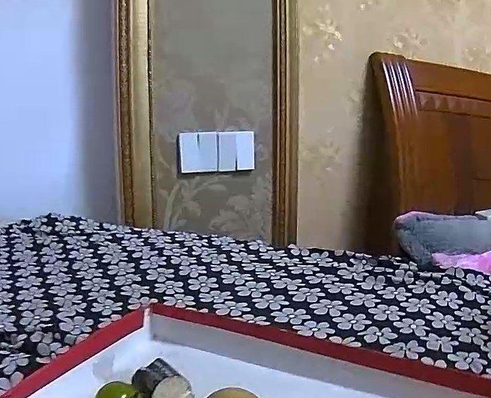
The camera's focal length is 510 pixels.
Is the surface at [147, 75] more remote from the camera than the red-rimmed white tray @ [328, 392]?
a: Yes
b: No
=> a: Yes
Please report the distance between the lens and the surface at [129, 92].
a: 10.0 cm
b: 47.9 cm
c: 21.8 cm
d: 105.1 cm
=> d: 105.1 cm
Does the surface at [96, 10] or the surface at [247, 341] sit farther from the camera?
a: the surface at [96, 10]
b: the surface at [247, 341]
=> a: the surface at [96, 10]
